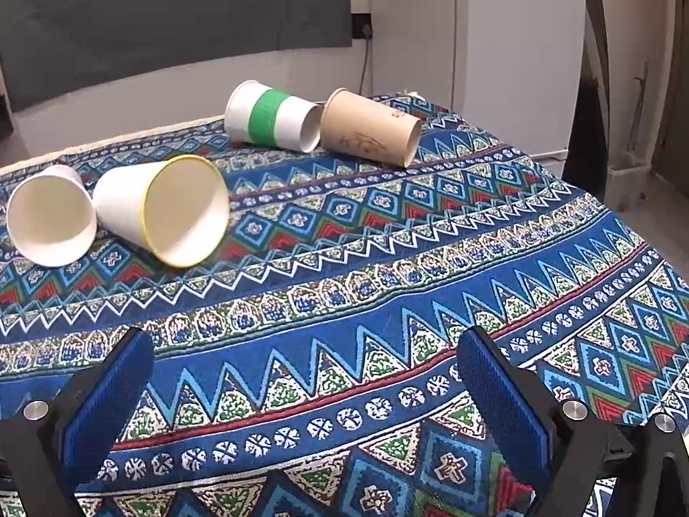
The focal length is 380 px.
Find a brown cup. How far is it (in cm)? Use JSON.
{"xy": [371, 130], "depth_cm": 34.3}
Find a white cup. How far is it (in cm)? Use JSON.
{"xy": [50, 218], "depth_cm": 25.8}
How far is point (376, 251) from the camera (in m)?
0.252
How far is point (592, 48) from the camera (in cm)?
127.6
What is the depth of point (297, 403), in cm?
16.2
